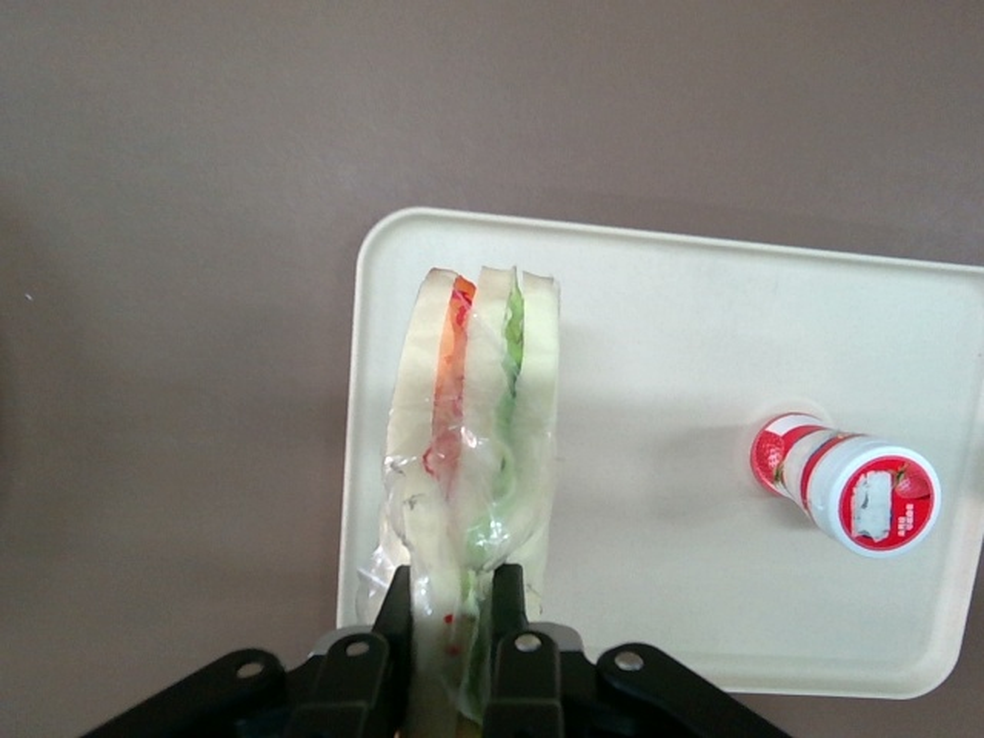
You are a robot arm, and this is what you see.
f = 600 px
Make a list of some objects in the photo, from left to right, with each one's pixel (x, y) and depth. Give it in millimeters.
white plastic tray: [675, 348]; 337 mm
red white plastic bottle: [875, 497]; 274 mm

